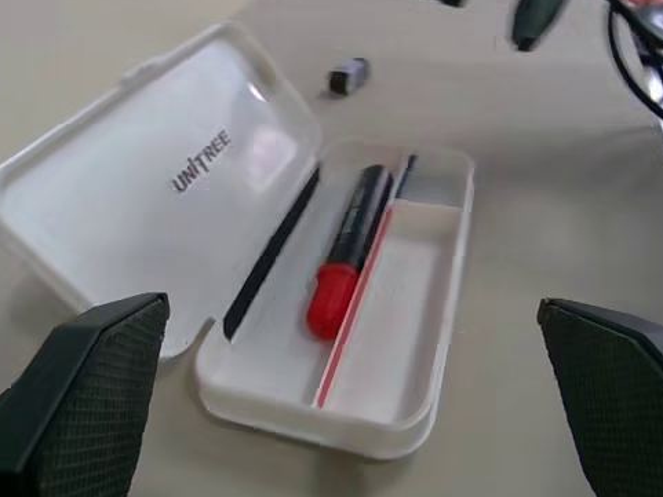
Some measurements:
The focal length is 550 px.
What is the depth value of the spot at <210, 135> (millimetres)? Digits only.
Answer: 243
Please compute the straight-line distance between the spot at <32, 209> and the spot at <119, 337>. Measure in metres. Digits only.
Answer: 0.11
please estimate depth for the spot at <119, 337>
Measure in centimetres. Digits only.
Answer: 8
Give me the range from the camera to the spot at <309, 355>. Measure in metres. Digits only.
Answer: 0.21
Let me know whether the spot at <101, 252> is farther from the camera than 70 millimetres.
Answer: Yep
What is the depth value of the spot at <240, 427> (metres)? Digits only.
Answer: 0.19
